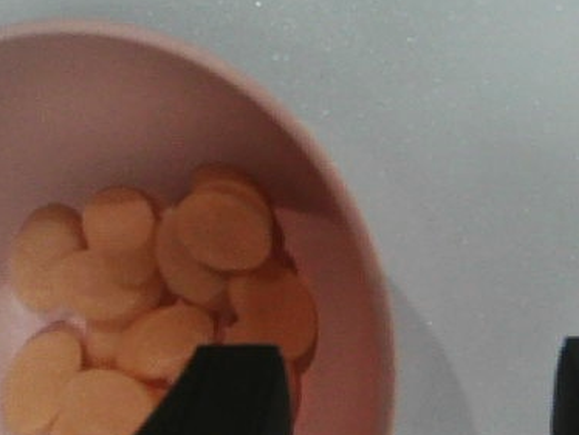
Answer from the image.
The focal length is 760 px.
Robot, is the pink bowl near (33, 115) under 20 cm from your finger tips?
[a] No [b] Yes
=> [b] Yes
